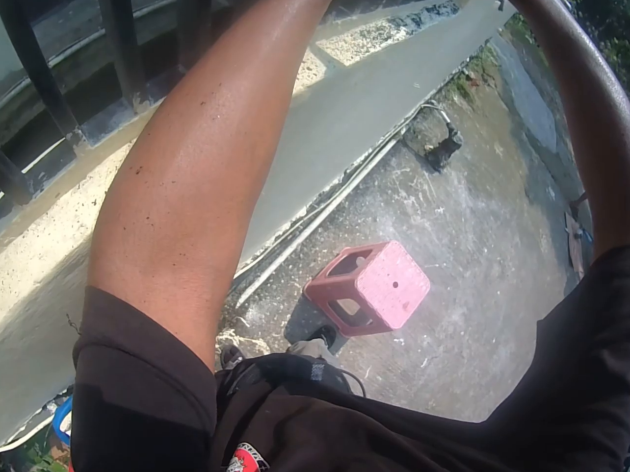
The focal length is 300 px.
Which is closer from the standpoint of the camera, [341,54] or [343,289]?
[341,54]

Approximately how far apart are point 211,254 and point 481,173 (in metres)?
2.614

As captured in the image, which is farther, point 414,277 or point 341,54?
point 414,277

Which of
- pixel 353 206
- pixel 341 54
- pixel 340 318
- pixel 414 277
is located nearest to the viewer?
pixel 341 54

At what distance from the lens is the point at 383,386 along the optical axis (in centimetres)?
154.6

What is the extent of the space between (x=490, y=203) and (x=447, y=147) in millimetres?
707

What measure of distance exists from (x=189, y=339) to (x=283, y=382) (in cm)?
37.5

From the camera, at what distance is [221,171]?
0.139 meters

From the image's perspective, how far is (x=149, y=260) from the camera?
119 millimetres

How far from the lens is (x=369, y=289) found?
1123 millimetres

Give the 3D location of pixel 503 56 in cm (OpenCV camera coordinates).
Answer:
(260.0, -237.3, 295.0)

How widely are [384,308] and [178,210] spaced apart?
1104 millimetres

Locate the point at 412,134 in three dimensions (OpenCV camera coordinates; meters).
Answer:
(0.716, -0.728, 2.040)

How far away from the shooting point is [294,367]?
0.491 meters

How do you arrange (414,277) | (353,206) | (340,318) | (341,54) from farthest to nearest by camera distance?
(353,206)
(340,318)
(414,277)
(341,54)

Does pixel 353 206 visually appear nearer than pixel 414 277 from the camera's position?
No

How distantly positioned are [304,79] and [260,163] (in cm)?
21.1

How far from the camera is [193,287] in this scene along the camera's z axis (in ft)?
0.439

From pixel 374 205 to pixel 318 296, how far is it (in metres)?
0.699

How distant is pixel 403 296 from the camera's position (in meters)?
1.180

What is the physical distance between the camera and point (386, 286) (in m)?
1.166

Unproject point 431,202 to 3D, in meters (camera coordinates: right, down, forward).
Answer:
(0.792, -0.219, 1.932)

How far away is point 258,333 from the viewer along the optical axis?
55.29 inches
